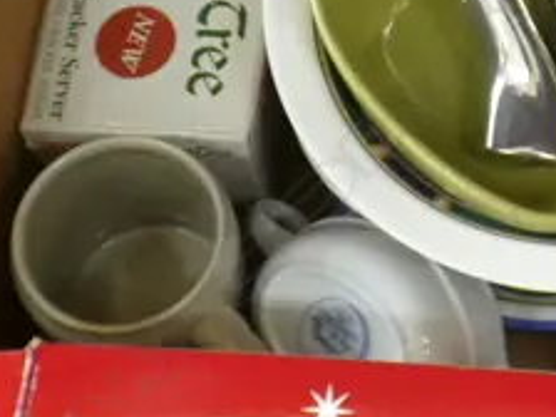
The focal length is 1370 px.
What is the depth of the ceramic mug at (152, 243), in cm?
61.8
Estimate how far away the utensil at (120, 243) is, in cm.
61.8
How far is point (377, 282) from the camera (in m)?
0.583
